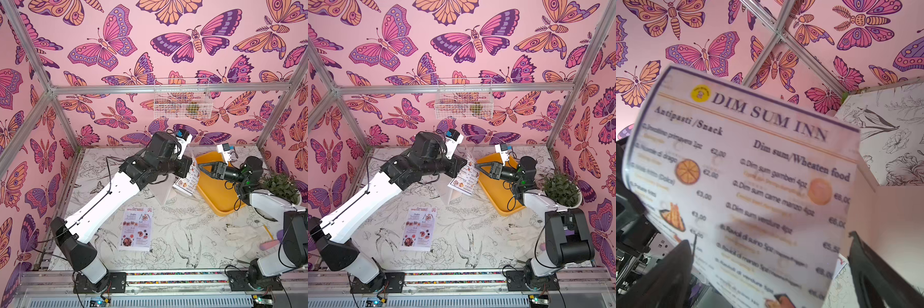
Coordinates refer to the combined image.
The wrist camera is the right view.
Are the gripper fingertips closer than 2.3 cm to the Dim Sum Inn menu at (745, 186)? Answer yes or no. No.
